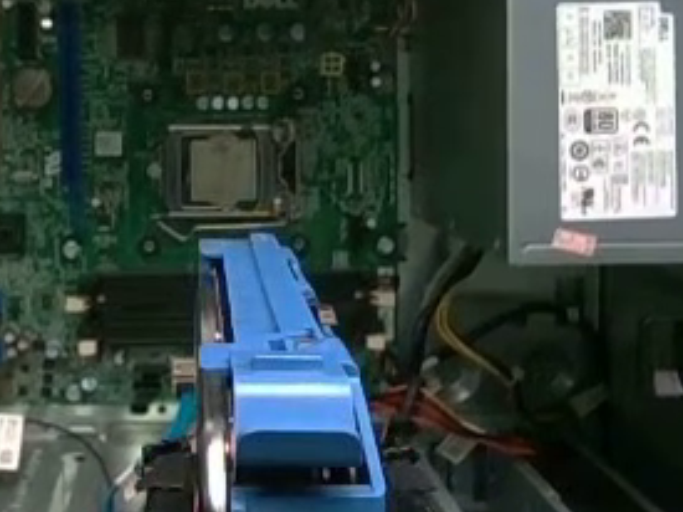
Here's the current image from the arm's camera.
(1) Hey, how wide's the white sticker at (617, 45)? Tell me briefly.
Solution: It measures about 1.6in.
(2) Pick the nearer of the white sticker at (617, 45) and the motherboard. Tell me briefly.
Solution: It looks like the white sticker is nearer.
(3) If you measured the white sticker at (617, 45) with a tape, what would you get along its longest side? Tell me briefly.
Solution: It's 3.0in long.
